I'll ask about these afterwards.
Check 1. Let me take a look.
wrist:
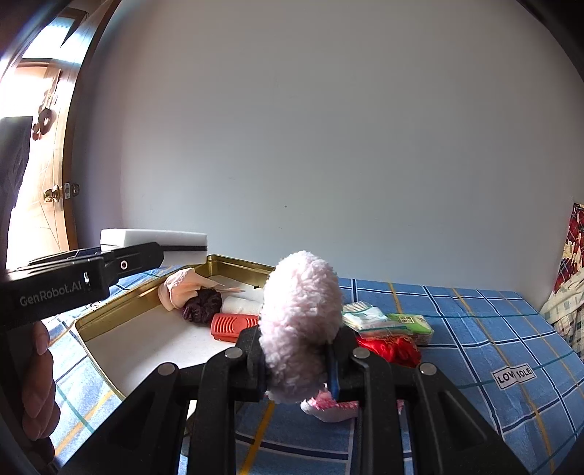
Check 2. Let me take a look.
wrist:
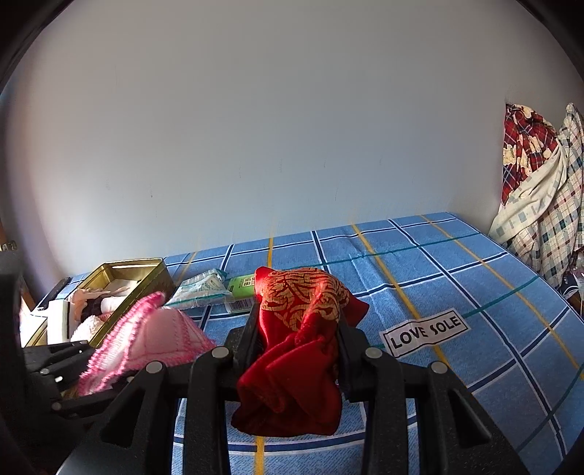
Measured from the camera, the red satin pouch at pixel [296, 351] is 7 cm away.
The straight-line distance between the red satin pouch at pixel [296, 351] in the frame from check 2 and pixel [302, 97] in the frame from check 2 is 37 cm.
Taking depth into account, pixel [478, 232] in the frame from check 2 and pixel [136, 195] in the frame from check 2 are 69 cm apart.
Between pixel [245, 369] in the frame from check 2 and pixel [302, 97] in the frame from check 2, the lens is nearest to pixel [245, 369] in the frame from check 2.
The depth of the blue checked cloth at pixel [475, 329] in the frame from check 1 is 26 cm.
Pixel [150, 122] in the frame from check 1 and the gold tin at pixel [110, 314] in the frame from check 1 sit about 50 cm from each other.
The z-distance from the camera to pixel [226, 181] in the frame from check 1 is 45 cm.
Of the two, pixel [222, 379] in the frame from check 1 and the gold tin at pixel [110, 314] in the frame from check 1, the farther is the gold tin at pixel [110, 314] in the frame from check 1.
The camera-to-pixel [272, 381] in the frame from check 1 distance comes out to 8 cm.
